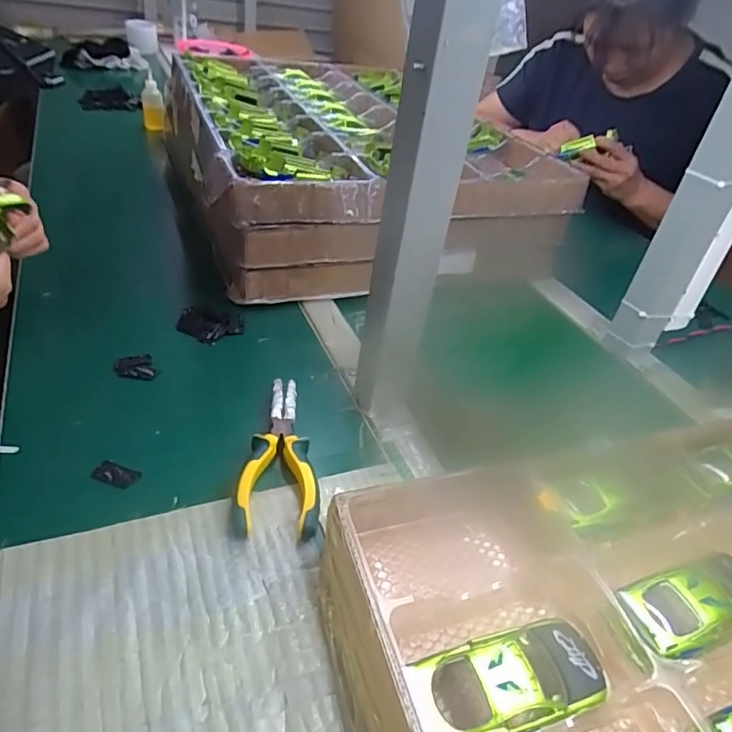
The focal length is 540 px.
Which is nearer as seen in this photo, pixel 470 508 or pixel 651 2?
pixel 470 508

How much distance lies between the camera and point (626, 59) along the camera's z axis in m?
0.859

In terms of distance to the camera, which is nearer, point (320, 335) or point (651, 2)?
point (320, 335)

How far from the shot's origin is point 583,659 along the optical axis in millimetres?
325

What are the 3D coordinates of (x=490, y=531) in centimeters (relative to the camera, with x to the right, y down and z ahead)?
(9.2, 12.2, 39.7)

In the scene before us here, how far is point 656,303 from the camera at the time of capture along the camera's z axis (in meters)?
0.596

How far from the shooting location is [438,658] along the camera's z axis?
0.312 m

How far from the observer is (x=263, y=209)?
542 mm

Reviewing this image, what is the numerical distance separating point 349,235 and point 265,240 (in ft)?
0.304

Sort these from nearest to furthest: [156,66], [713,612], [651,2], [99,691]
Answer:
1. [99,691]
2. [713,612]
3. [651,2]
4. [156,66]

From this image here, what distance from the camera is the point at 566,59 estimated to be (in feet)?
3.373

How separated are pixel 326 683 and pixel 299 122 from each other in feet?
2.126

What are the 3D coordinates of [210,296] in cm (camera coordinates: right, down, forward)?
(-17.7, -8.0, 61.6)

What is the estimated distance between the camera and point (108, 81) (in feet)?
4.636

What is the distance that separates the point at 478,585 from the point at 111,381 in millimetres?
365

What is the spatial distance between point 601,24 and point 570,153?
0.605 feet

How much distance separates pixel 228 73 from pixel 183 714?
0.899 m

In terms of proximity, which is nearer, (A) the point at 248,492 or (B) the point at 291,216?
(A) the point at 248,492

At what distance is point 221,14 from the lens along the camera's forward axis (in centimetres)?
187.2

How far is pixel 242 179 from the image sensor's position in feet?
1.727

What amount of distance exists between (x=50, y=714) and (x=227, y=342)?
34.4cm

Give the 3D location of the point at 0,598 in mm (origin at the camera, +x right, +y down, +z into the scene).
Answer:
(-228, 145, 337)

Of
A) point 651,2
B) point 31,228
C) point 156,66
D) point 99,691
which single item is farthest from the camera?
point 156,66
